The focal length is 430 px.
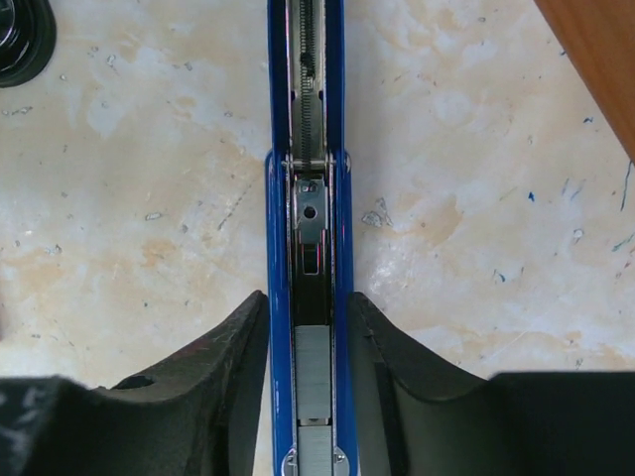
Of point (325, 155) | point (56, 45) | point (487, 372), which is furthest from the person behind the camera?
point (487, 372)

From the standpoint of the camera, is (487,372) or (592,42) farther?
(487,372)

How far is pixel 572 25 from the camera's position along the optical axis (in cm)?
14.7

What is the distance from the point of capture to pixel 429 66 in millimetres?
159

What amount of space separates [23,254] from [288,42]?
0.434 ft

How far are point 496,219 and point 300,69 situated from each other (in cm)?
9.6

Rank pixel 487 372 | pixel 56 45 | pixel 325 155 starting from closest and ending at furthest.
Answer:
pixel 325 155
pixel 56 45
pixel 487 372

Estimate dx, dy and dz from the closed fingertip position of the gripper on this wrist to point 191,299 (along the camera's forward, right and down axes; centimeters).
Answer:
(2.5, -4.8, 0.4)

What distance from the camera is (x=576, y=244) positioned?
0.172 m

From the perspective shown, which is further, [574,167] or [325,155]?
[574,167]

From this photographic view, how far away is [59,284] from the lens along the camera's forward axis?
172mm

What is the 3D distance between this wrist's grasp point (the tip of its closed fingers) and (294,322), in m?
0.011

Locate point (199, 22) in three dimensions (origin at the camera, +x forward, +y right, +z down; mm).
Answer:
(155, -43, -78)

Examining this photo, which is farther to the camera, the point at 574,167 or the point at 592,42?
the point at 574,167

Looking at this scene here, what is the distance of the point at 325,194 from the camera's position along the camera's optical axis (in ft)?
0.447

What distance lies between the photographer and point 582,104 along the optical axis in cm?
16.3

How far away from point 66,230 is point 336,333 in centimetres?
11.3

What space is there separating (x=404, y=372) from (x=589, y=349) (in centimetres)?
14.7

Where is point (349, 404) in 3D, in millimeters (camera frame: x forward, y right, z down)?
(150, 11, 58)

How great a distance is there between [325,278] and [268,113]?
6.7cm

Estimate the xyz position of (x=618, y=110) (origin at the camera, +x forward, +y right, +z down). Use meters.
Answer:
(0.154, 0.110, -0.046)

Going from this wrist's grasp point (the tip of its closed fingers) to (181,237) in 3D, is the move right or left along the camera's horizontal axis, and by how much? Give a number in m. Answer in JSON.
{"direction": "left", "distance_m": 0.051}

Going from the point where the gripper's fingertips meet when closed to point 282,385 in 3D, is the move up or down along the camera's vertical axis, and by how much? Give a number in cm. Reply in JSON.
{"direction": "down", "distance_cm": 2.8}

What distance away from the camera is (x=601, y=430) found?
31mm

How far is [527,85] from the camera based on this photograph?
161mm

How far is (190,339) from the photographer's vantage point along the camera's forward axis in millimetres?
177

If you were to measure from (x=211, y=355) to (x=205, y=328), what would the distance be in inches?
3.66
